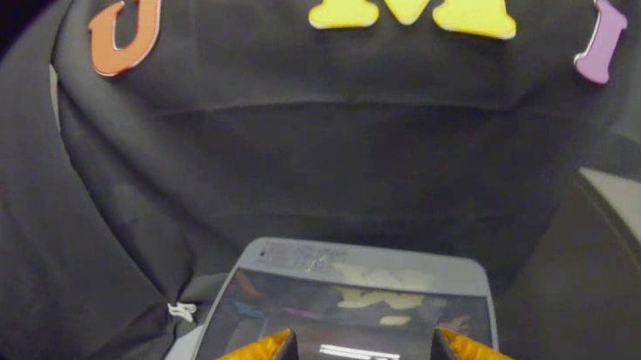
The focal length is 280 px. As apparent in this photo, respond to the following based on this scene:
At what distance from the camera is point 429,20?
0.395 meters

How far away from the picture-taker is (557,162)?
1.589 feet

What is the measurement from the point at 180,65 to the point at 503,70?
2.144 ft

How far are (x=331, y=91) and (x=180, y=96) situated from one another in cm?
34.2

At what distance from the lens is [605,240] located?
0.450 ft

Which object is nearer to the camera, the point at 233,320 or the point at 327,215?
the point at 233,320

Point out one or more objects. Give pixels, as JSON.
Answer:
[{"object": "washer", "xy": [354, 318]}]

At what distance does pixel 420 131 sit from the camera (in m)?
0.527

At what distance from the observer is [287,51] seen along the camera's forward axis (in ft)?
1.572

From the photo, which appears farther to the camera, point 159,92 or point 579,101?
point 159,92

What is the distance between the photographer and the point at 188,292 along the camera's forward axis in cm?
89.0

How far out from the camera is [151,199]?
2.443 ft

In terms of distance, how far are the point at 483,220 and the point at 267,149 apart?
1.800ft

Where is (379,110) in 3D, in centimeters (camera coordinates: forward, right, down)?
(52.0, 10.6, -15.5)

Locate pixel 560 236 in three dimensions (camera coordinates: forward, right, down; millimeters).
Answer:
(206, 243, 55)

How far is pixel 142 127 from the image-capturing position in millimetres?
607

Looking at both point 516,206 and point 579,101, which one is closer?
point 579,101

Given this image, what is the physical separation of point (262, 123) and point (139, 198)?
50.2 cm
